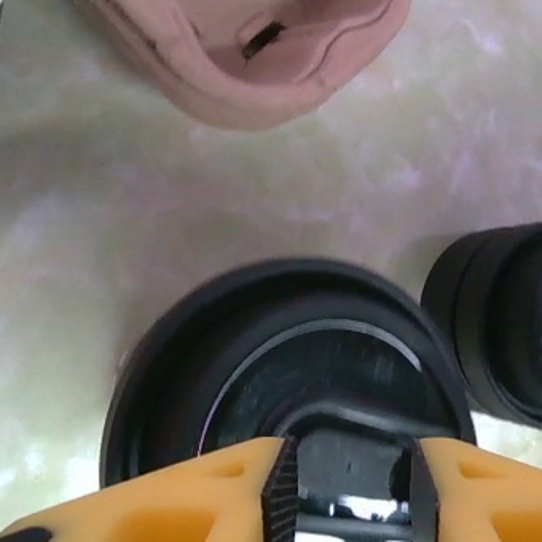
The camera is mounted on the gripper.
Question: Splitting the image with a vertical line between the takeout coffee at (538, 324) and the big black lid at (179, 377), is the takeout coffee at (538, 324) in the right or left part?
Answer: Right

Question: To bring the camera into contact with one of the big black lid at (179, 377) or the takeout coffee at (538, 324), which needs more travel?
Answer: The takeout coffee

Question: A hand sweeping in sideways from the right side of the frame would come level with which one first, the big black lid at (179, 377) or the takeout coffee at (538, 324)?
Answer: The takeout coffee

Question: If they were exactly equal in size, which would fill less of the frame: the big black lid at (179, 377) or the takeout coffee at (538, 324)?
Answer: The takeout coffee

